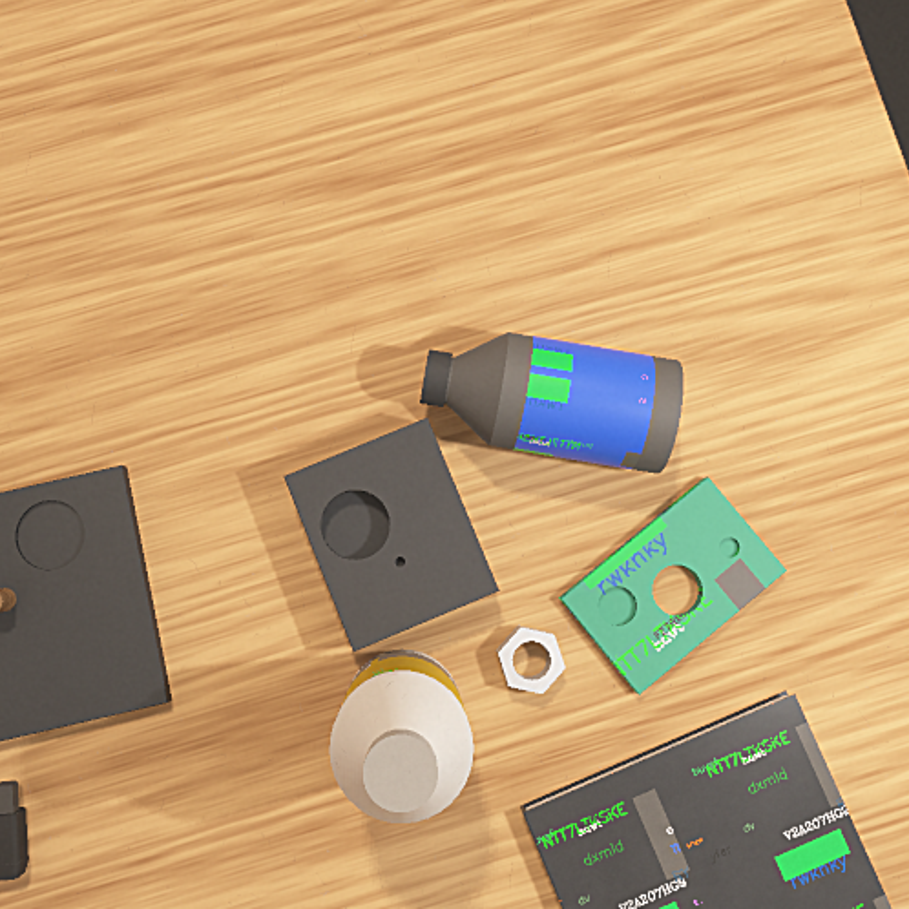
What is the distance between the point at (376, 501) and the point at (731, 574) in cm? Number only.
20
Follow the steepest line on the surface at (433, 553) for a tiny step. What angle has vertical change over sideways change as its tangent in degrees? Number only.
0
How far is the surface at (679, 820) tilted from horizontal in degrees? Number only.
0
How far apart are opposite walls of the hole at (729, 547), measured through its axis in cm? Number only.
1
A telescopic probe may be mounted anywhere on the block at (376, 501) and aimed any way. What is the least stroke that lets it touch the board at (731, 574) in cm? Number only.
4
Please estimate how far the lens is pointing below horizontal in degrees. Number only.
85
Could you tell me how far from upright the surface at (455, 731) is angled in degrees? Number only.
30
